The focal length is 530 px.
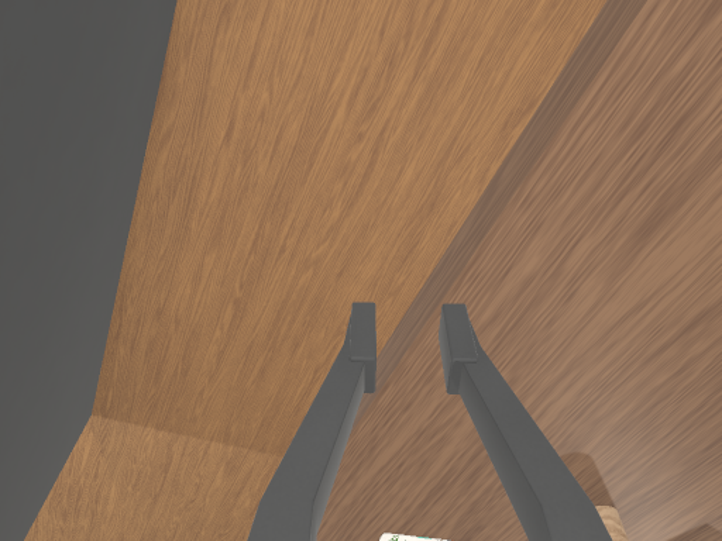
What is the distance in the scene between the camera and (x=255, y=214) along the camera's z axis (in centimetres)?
120.0

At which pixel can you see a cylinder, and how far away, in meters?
(612,523), 0.305 meters

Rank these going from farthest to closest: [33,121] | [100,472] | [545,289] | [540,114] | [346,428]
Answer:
[100,472] → [33,121] → [545,289] → [540,114] → [346,428]

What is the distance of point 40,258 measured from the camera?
0.743 meters

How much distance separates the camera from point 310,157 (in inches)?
43.87

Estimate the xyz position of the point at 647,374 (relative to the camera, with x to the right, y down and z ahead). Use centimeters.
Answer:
(13.5, 4.9, 24.8)

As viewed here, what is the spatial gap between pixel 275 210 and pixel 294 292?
236mm

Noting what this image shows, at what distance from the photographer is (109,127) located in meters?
0.831

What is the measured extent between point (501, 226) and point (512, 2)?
0.889 metres

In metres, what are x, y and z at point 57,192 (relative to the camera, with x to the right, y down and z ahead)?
(-0.413, -0.106, 0.717)

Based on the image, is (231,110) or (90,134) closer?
(90,134)

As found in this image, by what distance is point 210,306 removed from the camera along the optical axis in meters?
1.363

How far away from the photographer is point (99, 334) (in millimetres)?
1320

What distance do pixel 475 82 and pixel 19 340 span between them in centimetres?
89.5

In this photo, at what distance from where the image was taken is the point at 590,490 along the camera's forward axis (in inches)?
12.03

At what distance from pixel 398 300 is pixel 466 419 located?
106.9cm

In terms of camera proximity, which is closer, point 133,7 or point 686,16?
point 686,16

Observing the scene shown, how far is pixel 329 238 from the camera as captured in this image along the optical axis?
4.047ft
